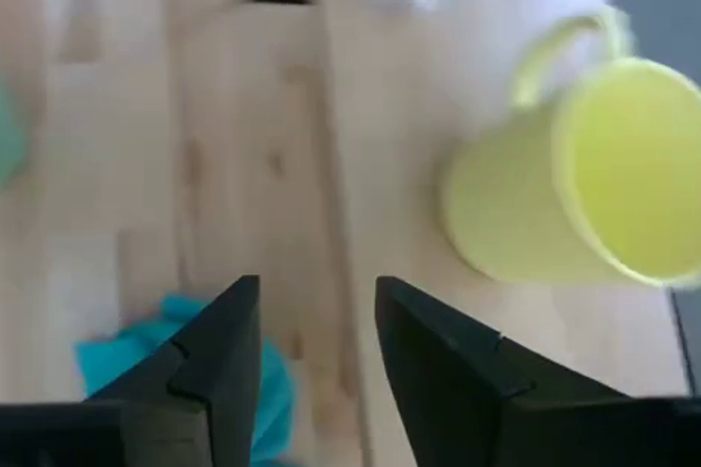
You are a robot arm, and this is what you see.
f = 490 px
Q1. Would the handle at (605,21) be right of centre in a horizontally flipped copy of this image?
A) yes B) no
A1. B)

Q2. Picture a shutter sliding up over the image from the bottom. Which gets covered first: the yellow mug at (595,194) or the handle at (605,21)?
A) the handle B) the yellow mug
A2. B)

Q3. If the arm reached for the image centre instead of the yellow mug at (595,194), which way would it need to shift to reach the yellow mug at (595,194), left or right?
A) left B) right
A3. B)

